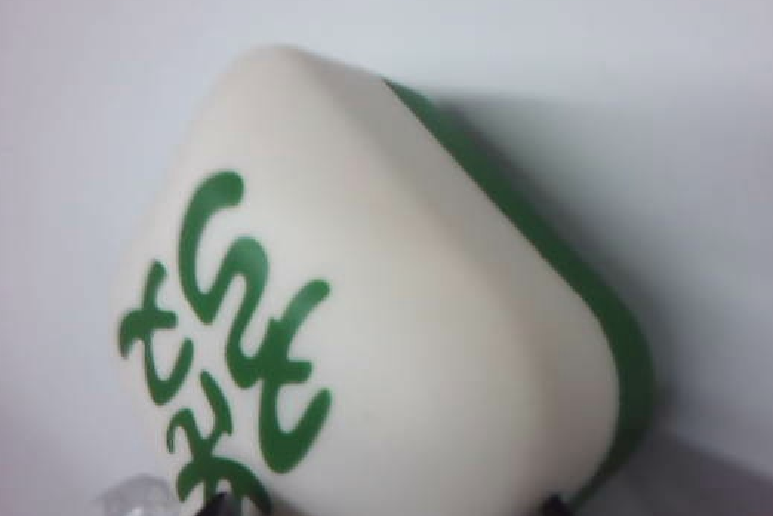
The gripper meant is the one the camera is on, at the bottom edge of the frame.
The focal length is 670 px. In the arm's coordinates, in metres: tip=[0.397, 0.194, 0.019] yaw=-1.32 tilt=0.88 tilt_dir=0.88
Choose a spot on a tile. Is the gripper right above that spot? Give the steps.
Tile: at (410, 328)
Going straight down, the gripper lands at: (385, 499)
Error right in the picture ≈ 0.003 m
Error up in the picture ≈ 0.024 m
Picture right, in the arm's axes = (cos(yaw), sin(yaw)) = (cos(-1.32), sin(-1.32)) = (0.248, -0.969)
Picture up, in the arm's axes = (-sin(yaw), cos(yaw)) = (0.969, 0.248)
Move = error right × picture right + error up × picture up = 0.003 × (0.248, -0.969) + 0.024 × (0.969, 0.248) = (0.024, 0.003) m
New position = tip + move = (0.397, 0.194) + (0.024, 0.003) = (0.421, 0.197) m
Length of the move = √(0.024² + 0.003²) = 0.024 m
Lined up (within 0.02 m)? 0.024 ≥ 0.02, so no
